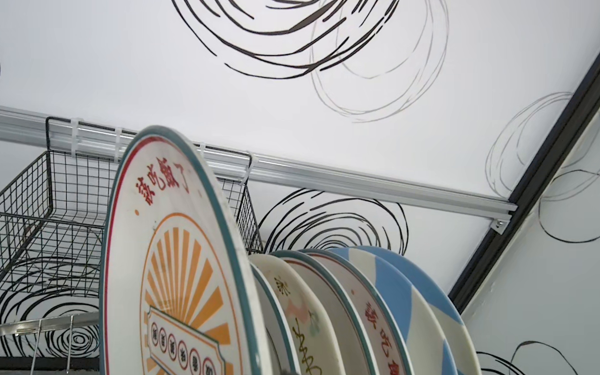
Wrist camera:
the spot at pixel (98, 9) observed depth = 367 mm.
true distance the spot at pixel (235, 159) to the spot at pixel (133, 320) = 285 mm.
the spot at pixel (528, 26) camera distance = 522 mm.
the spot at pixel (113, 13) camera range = 373 mm.
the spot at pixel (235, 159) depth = 452 mm.
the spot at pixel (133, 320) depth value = 193 mm.
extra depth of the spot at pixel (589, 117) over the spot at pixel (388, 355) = 390 mm.
